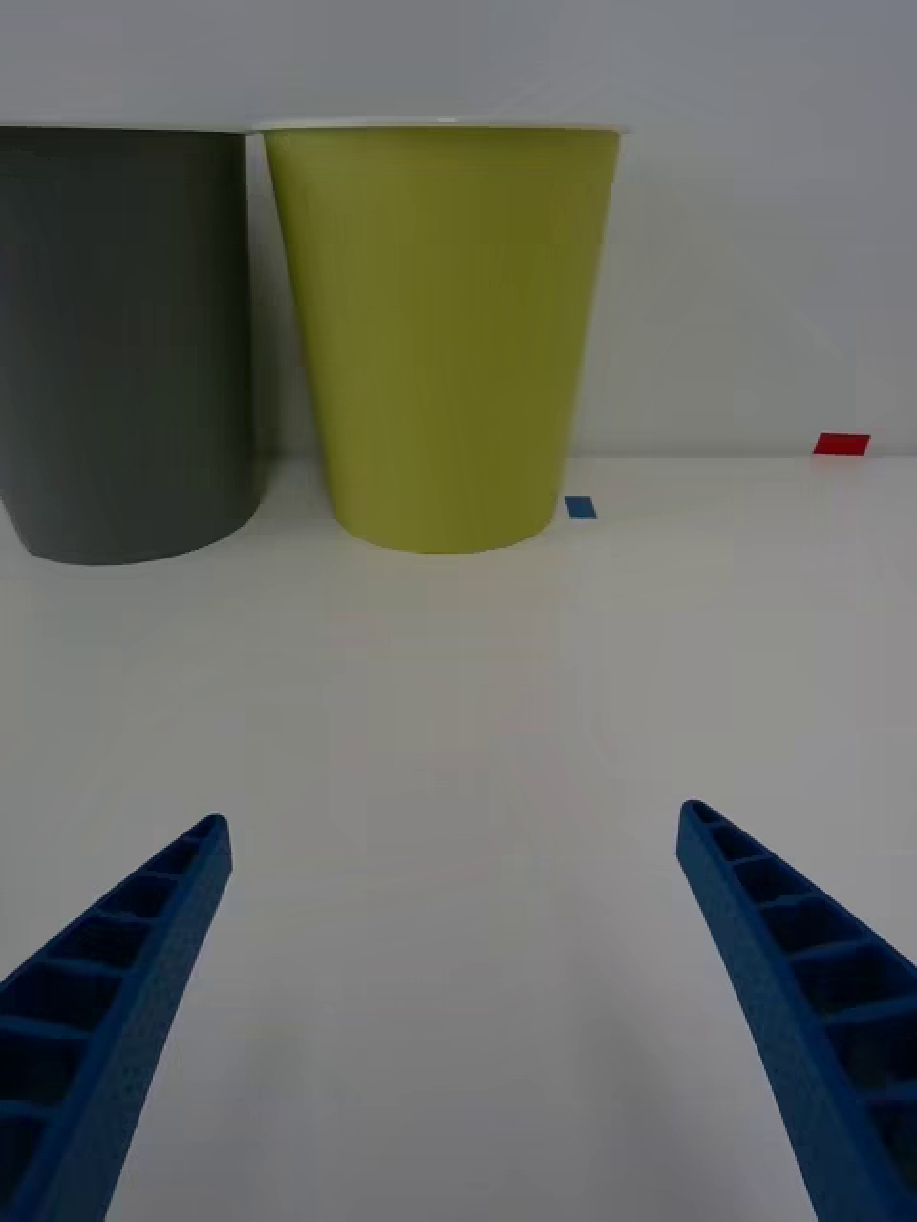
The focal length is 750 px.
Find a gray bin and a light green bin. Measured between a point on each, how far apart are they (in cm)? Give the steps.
Gray bin: at (117, 346), depth ≈ 38.5 cm
Light green bin: at (449, 335), depth ≈ 39.1 cm
Difference in the image plane ≈ 17.2 cm
Depth difference = 39.1 - 38.5 = 0.6 cm
Straight-line distance = √(difference in the image plane² + depth difference²) = √(17.2² + 0.6²) = 17.2 cm
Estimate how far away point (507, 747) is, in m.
0.32
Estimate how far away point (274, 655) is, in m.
0.38
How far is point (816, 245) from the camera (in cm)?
54.5
